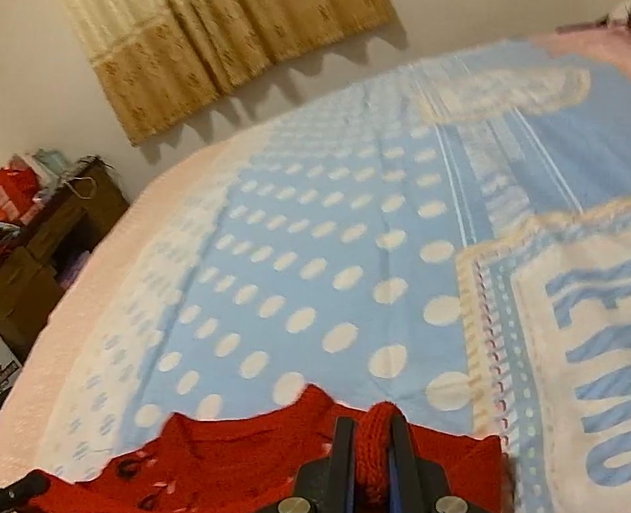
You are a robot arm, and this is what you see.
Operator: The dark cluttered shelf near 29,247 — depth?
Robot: roughly 162.3 cm
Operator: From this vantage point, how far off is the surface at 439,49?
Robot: roughly 161.8 cm
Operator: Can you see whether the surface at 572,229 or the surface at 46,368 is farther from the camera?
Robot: the surface at 46,368
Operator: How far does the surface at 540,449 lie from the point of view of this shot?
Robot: roughly 18.2 cm
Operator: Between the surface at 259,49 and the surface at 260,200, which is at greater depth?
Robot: the surface at 259,49
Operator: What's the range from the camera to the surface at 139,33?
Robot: roughly 165.6 cm
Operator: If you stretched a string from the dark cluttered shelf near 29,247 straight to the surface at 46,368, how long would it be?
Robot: roughly 139.0 cm
